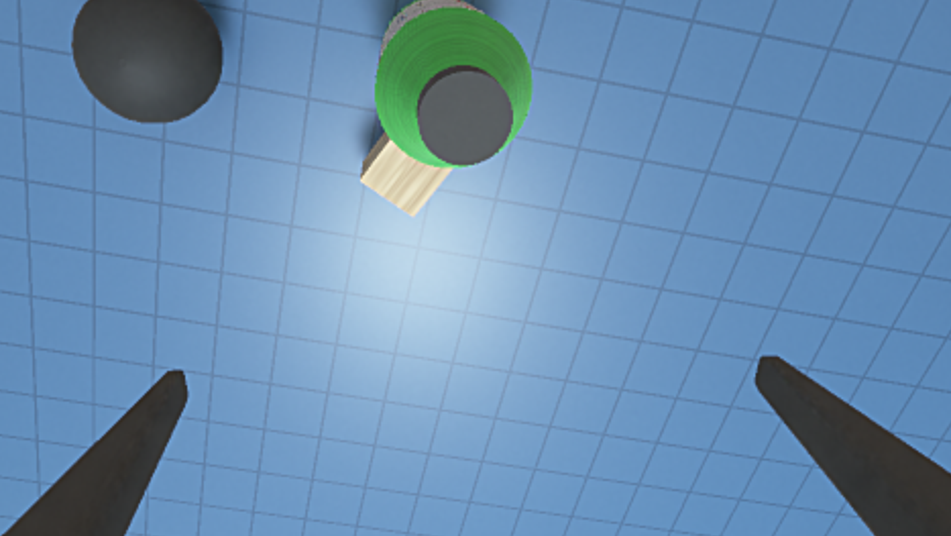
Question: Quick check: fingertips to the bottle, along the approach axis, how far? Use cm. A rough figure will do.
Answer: 11 centimeters

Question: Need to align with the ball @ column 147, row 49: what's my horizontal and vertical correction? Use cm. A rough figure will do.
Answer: left 12 centimeters; up 3 centimeters

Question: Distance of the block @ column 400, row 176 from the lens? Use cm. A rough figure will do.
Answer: 32 centimeters

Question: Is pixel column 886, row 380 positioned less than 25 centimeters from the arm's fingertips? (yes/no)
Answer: no

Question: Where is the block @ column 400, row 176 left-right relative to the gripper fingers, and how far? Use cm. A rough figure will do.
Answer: left 1 centimeter

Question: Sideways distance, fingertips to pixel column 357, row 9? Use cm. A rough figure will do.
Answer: left 3 centimeters

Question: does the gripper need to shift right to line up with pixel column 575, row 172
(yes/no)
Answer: yes

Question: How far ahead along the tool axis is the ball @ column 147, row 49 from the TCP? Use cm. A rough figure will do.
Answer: 19 centimeters

